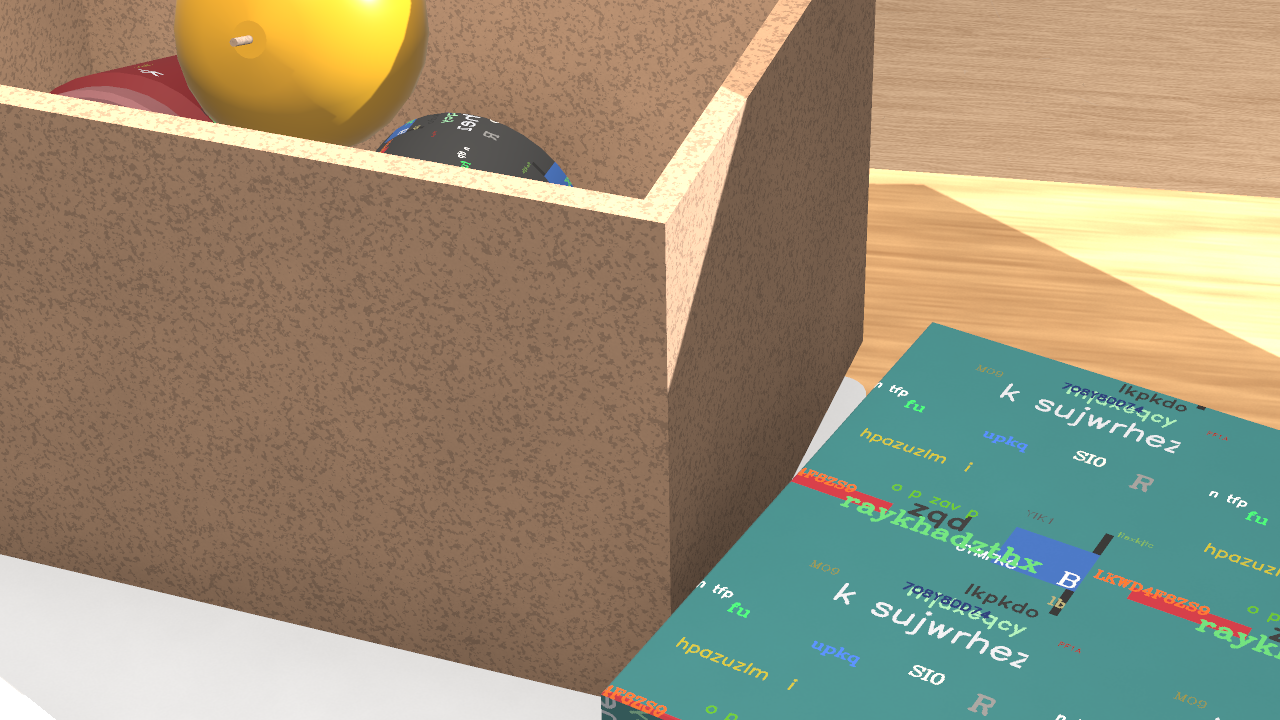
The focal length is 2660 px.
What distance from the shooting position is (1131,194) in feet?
3.302

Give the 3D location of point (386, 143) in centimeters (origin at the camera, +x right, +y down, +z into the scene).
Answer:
(-8.5, -7.3, 89.8)

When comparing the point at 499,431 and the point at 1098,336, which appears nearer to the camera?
the point at 499,431

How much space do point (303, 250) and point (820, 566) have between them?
16.9cm

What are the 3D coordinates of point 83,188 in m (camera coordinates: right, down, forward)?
(-0.155, -0.048, 0.744)

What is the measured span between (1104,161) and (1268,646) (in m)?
1.624

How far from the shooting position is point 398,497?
2.521ft

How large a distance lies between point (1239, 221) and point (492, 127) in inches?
11.48

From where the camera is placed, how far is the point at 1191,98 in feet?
7.849

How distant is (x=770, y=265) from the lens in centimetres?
79.0

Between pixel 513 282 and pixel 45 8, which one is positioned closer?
pixel 513 282

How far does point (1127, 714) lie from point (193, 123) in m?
0.296

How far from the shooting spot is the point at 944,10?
2.536 m

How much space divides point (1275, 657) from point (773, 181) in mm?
196

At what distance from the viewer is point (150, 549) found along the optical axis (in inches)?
32.21

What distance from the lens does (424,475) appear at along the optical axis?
760 millimetres

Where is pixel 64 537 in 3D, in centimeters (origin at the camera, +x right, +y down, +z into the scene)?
(-17.9, 5.5, 82.9)

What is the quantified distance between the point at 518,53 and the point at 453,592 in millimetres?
210

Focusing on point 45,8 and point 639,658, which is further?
point 45,8

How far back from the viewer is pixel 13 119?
0.738 m

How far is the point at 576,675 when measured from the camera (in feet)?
2.572
